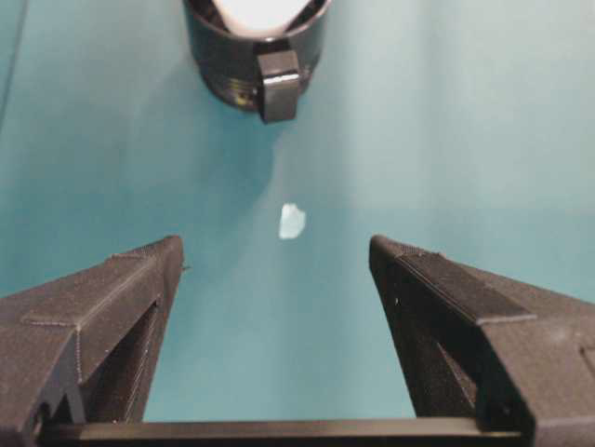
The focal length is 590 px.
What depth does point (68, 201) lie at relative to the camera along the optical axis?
0.961 feet

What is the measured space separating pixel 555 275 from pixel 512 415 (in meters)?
0.22

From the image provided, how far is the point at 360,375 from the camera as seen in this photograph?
269 mm

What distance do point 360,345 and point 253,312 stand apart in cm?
5.2

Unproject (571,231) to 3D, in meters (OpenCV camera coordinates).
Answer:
(0.144, 0.006, 0.299)

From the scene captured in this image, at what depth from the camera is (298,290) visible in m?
0.28

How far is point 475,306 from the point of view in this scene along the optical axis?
4.12 inches

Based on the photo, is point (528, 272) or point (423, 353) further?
point (528, 272)

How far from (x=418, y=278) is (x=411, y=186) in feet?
0.60

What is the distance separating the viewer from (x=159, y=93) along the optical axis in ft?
1.04

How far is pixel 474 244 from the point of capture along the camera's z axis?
0.965ft

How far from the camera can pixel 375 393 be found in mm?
266

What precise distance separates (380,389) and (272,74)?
0.15 m

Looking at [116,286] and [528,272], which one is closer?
[116,286]

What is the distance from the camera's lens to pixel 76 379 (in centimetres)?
9.1

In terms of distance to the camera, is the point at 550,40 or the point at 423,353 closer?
the point at 423,353

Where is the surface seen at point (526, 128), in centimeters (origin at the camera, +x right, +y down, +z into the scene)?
(13.0, -4.9, 31.9)
